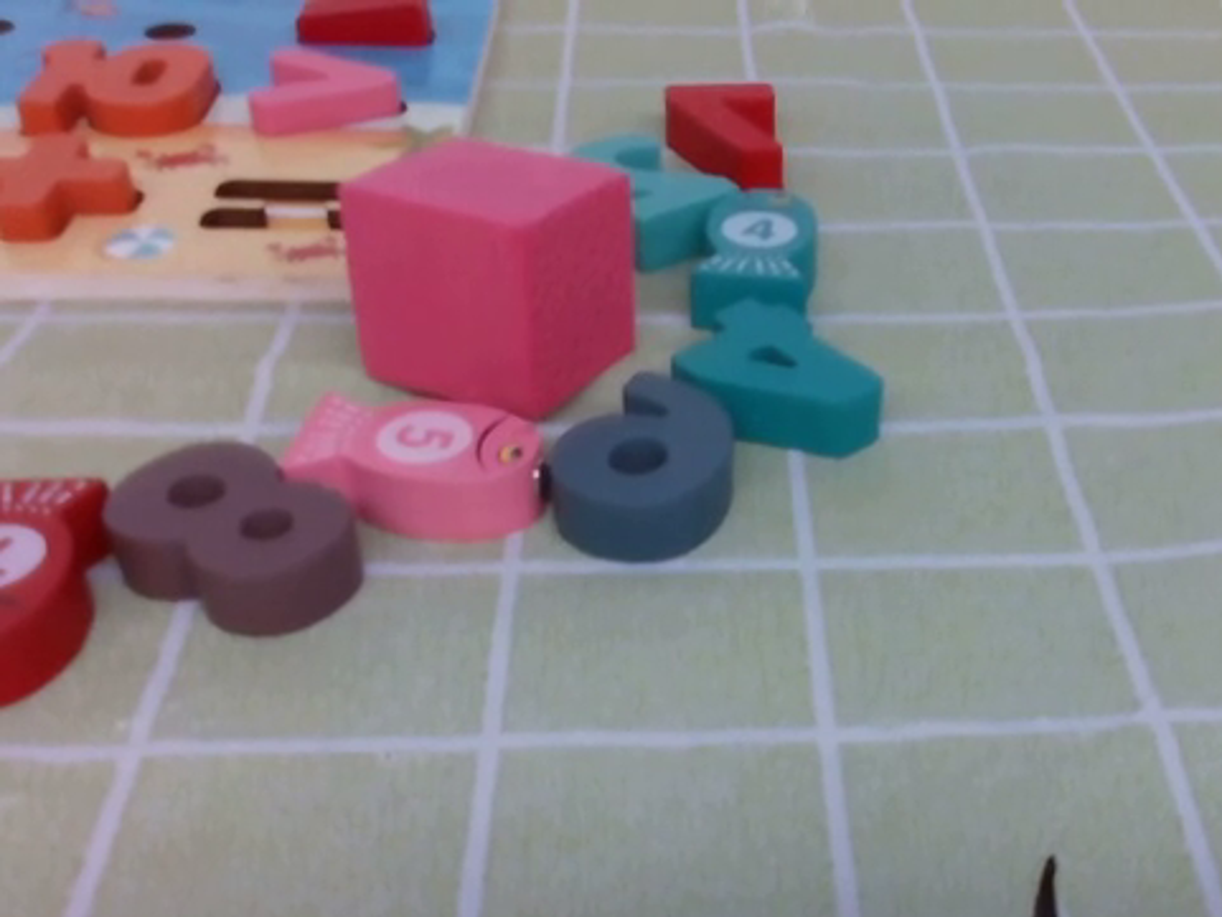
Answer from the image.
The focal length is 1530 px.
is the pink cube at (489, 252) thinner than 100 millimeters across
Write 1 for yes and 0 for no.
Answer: 1
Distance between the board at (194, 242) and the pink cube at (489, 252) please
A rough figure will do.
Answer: around 96 millimeters
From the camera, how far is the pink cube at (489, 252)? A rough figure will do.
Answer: around 265 millimeters
